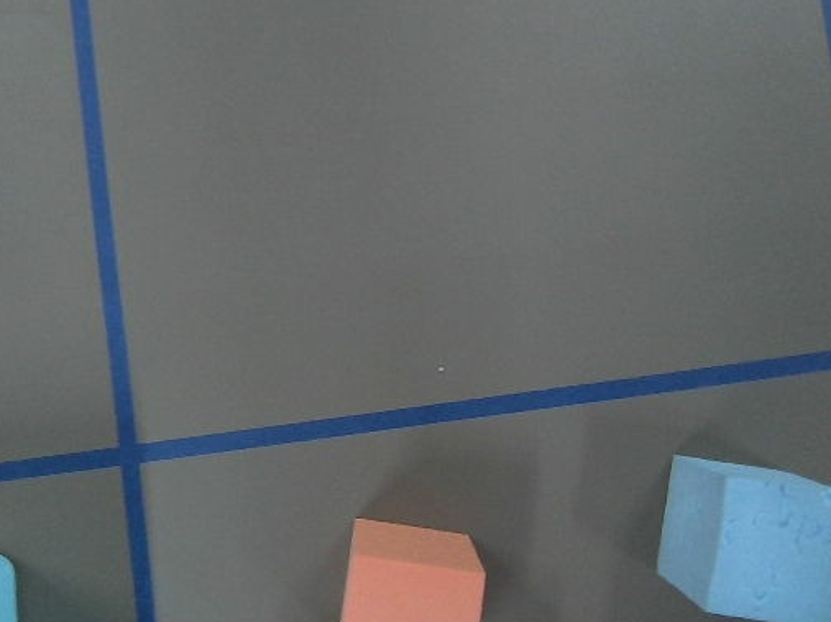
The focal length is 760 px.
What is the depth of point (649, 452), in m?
0.405
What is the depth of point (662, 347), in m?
0.407
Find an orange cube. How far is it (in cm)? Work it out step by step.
Pixel: (414, 578)
Edges: (346, 595), (479, 613)
Span in pixels = sqrt((479 - 346)^2 + (613 - 595)^2) = 134 px
Real span: about 6.0 cm
Depth = focal length * real span / span in pixels = 760 * 6.0 / 134 = 34.0 cm
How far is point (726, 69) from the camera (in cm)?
41.3
